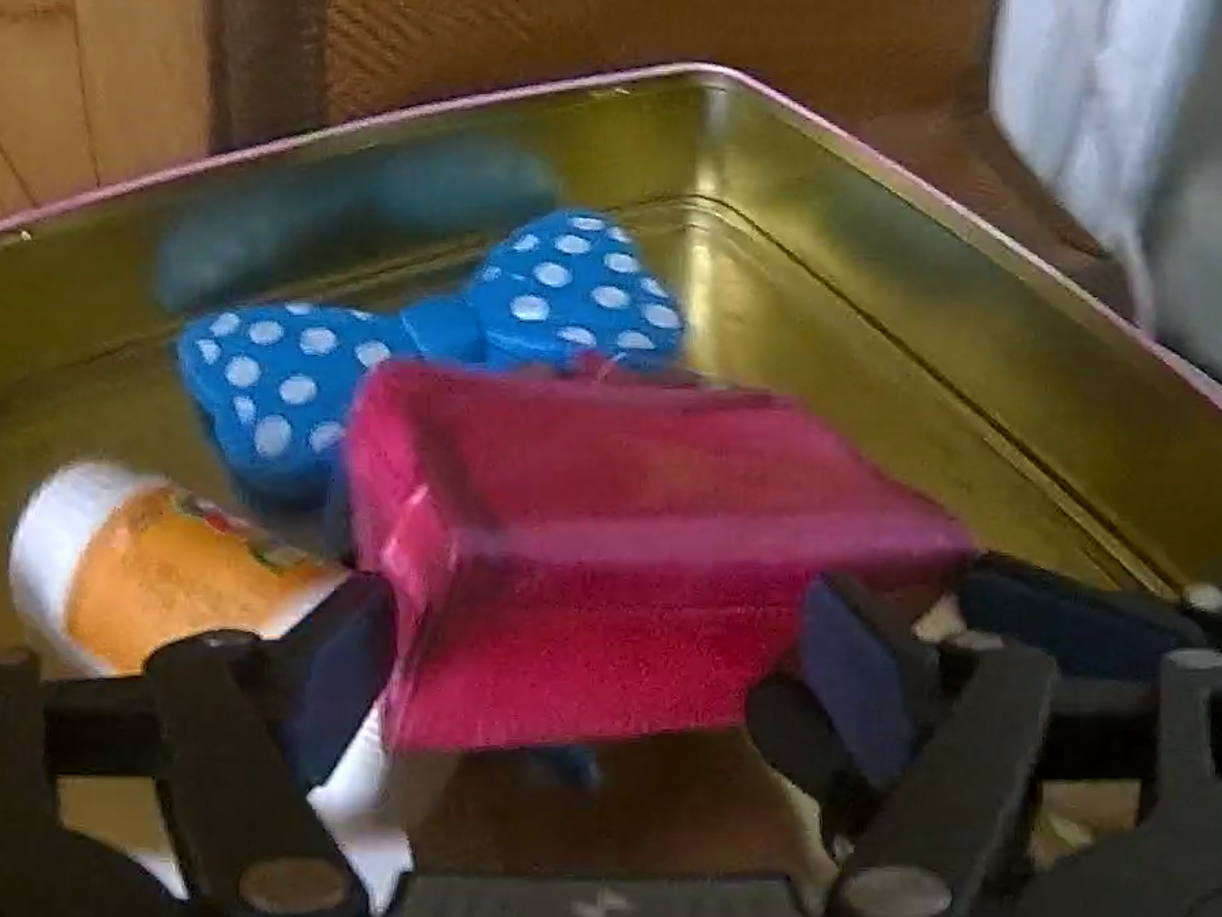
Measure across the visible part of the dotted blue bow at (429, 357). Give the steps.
Real size ≈ 15.3 cm
Edges: (208, 423), (664, 288)
Apparent size = sqrt((664 - 208)^2 + (423 - 288)^2) = 476 px
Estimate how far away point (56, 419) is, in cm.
29.7
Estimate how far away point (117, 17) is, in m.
0.270
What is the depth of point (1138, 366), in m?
0.246
